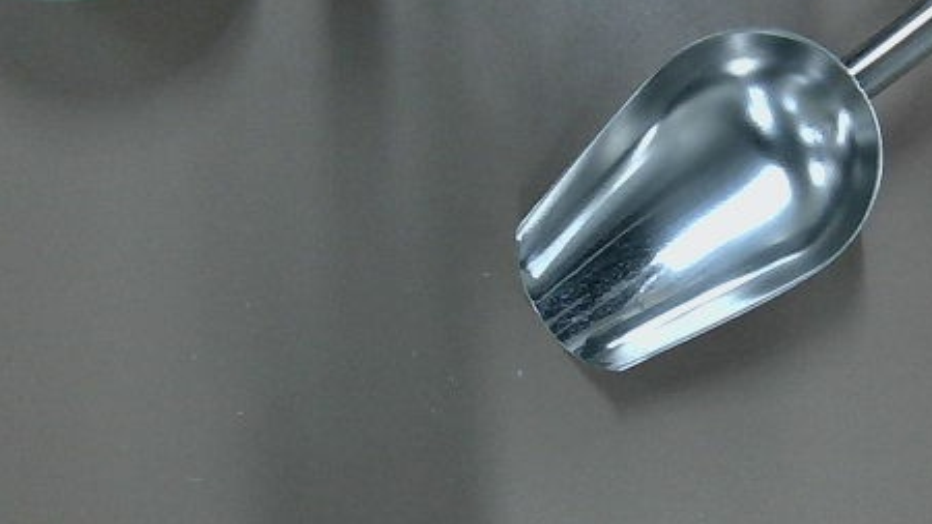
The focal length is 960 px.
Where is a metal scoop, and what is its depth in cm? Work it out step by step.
Position in the image: (730, 181)
Edge pixels: (719, 35), (875, 190)
Apparent span = √((875 − 719)² + (190 − 35)²) = 220 px
Real span ≈ 8.2 cm
Depth = focal length × real span / apparent span = 960 × 8.2 / 220 = 35.8 cm
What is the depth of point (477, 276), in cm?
39.2
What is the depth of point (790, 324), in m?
0.387
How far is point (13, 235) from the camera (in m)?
0.399
